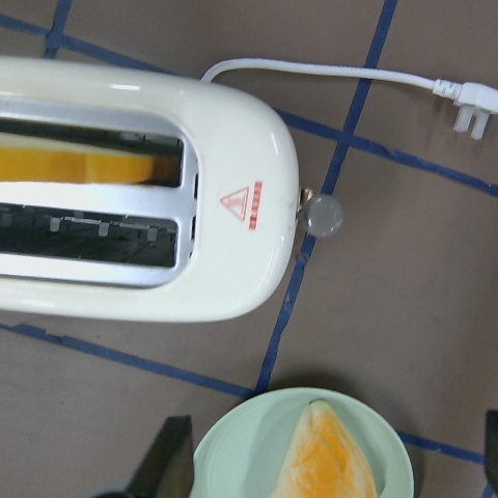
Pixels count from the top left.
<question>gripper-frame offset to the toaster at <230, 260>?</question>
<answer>left 4.8 cm, then up 4.5 cm, then forward 9.0 cm</answer>
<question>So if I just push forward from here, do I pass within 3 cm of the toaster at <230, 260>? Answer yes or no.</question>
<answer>no</answer>
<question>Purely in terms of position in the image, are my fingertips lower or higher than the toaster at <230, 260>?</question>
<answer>lower</answer>
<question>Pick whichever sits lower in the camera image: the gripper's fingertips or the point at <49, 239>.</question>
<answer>the gripper's fingertips</answer>
